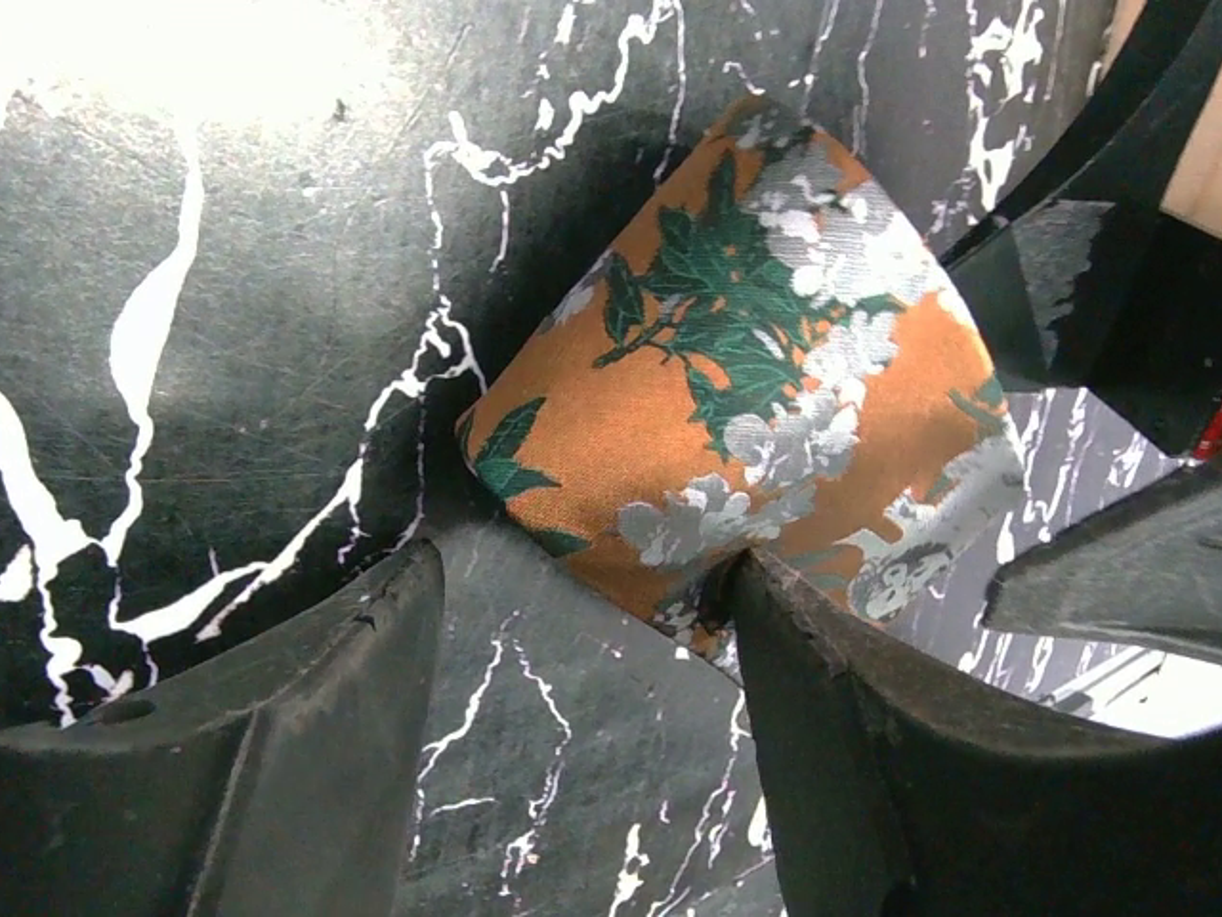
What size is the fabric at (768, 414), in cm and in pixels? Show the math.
Actual size: about 7.3 cm
Edges: (602, 591), (926, 248)
Apparent size = sqrt((926 - 602)^2 + (591 - 248)^2) = 472 px
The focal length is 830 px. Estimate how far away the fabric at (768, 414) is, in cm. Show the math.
Distance from the camera = focal length * actual size / apparent size = 830 * 7.3 / 472 = 12.8 cm
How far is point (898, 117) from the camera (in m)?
0.209
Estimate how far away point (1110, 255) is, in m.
0.205
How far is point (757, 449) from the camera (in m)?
0.127
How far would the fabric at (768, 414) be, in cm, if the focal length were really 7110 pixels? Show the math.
Distance from the camera = focal length * actual size / apparent size = 7110 * 7.3 / 472 = 110.0 cm
